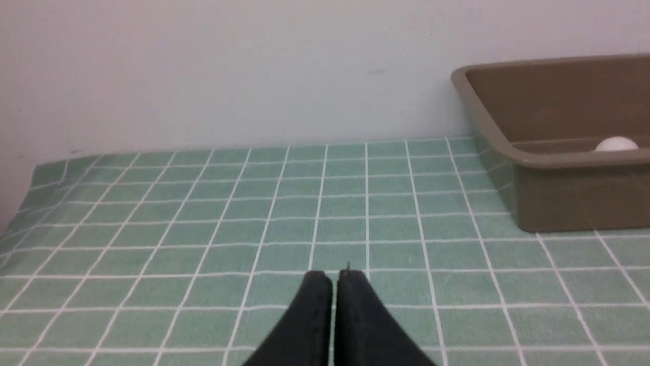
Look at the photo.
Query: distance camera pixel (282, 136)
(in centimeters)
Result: 70.8 cm
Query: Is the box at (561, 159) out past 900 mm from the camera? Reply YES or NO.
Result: NO
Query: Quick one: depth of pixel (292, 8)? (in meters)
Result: 0.604 m
